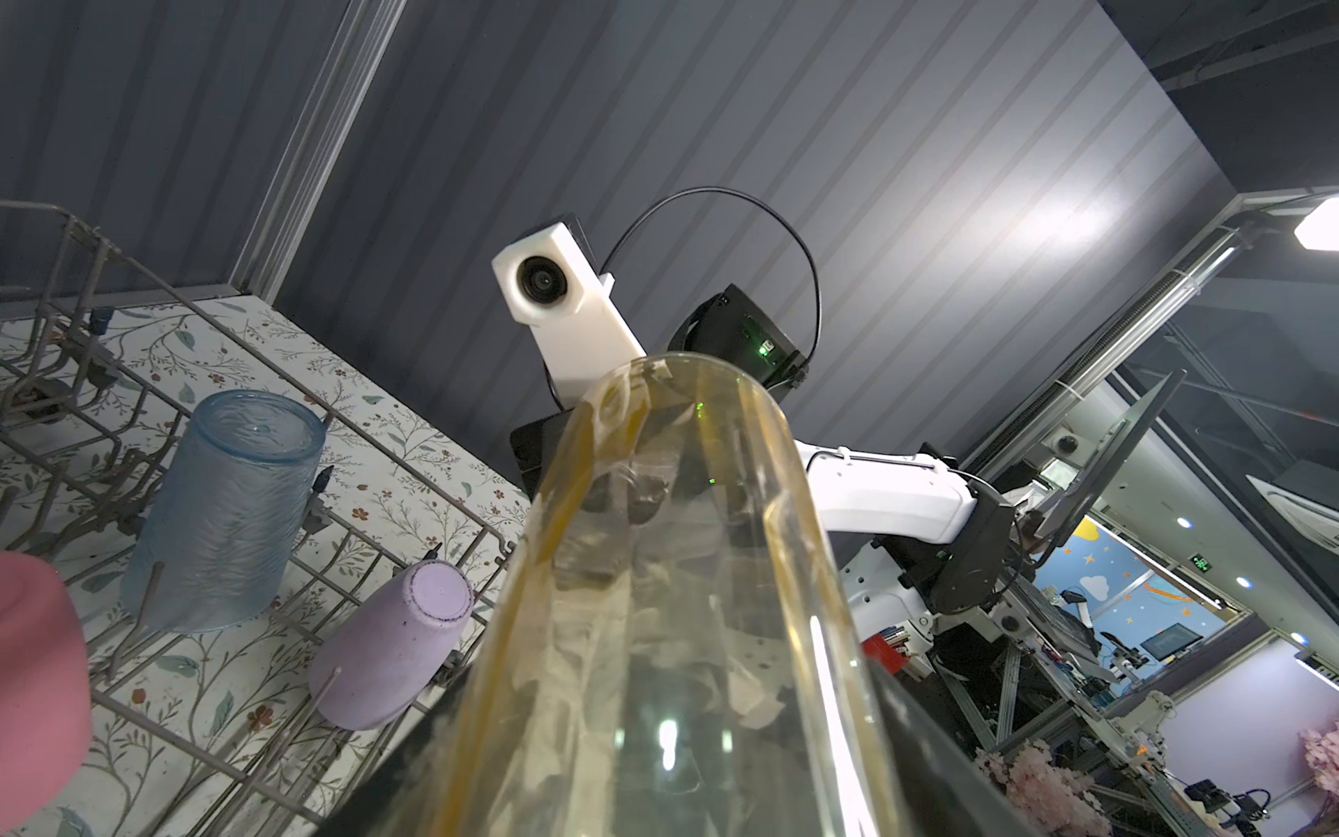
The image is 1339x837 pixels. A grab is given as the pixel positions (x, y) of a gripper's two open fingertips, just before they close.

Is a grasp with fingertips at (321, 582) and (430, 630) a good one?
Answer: No

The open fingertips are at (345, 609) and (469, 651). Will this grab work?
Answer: Yes

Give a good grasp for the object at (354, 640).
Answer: [[349, 600], [472, 640]]

